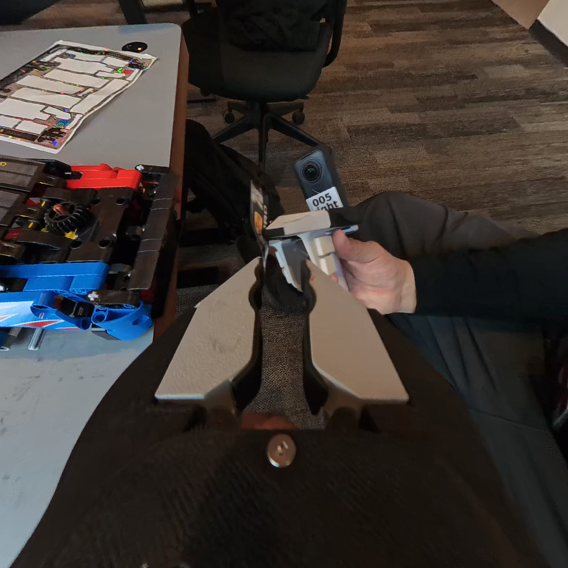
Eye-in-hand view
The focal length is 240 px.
Operator: how about the table at (132, 129), is it farther than 20 cm from the camera
[A] No
[B] Yes
Robot: B
Operator: What is the direct line distance between the spot at pixel (281, 144) and the thin sticker at (259, 226)?
[A] 62.3 cm
[B] 132.4 cm
Robot: B
Operator: Which is nearer to us in this shot, the thin sticker at (259, 226) or the sticker sheet at (67, 92)?
[A] the sticker sheet
[B] the thin sticker
Robot: B
Operator: What's the depth of the spot at pixel (464, 54) in this frame?
[A] 170.3 cm
[B] 242.0 cm
[C] 119.8 cm
[D] 84.3 cm
Robot: A
Operator: The spot at pixel (103, 320) or the spot at pixel (159, 85), which one's closer?
[A] the spot at pixel (103, 320)
[B] the spot at pixel (159, 85)
Robot: A
Operator: Which has the lower depth value, the spot at pixel (281, 144) or the spot at pixel (158, 11)?
[A] the spot at pixel (281, 144)
[B] the spot at pixel (158, 11)
Robot: A
